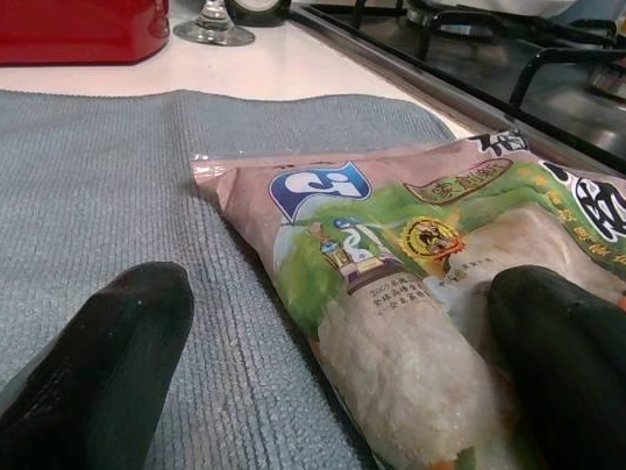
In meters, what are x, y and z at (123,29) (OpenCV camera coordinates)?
(-0.110, -0.119, 0.273)

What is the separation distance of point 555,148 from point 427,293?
0.595 feet

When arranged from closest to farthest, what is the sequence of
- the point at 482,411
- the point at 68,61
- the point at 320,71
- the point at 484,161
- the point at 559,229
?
the point at 482,411, the point at 559,229, the point at 484,161, the point at 68,61, the point at 320,71

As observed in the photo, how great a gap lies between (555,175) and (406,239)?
0.057 metres

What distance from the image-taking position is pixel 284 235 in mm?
121

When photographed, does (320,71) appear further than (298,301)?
Yes

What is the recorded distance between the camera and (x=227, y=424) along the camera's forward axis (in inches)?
3.61

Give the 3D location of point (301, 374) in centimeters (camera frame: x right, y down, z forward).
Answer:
(-0.2, 3.0, 10.2)

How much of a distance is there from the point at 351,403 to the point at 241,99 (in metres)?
0.203

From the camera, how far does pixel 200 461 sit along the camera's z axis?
0.281 ft

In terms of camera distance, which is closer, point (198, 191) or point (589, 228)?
point (589, 228)

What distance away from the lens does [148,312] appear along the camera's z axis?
0.254 feet

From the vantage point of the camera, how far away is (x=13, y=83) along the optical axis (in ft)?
0.817

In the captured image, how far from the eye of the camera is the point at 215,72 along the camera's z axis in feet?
1.021

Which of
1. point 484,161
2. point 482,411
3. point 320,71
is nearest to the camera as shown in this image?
point 482,411

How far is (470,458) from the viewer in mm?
73

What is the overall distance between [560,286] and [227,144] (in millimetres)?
157

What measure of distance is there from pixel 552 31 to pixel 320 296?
40.5 cm

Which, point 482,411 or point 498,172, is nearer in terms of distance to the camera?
point 482,411

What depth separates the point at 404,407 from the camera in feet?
0.258

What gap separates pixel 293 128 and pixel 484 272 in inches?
5.75

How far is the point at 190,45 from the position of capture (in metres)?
0.350

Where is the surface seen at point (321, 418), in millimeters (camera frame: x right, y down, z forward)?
(2, 36, 94)
